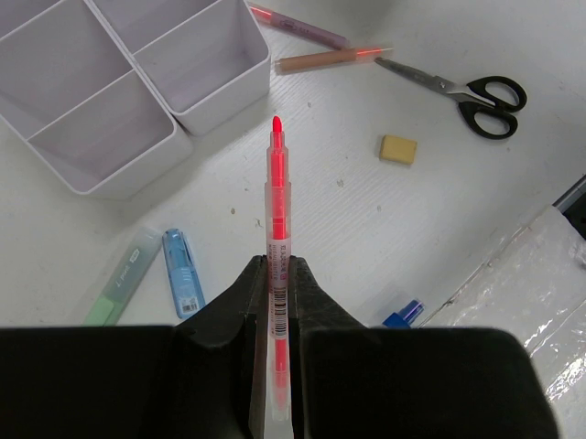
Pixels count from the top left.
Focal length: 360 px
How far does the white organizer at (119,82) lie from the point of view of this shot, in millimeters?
256 millimeters.

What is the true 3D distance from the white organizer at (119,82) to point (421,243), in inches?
11.7 inches.

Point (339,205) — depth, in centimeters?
35.3 centimeters.

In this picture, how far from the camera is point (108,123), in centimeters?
29.1 centimeters.

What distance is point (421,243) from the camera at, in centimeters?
35.7 centimeters.

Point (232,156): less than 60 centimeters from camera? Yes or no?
Yes.

